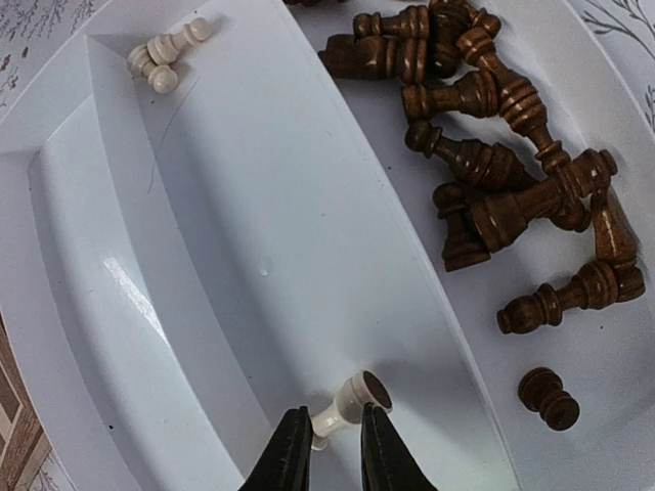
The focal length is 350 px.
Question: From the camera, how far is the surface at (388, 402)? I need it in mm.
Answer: 110

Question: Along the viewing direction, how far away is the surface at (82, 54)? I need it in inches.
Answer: 5

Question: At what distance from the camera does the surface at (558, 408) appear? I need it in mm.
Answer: 83

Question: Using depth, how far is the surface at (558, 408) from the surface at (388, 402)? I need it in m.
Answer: 0.06

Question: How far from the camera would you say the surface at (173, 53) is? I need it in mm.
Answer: 128

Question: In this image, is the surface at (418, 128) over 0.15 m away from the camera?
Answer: nope

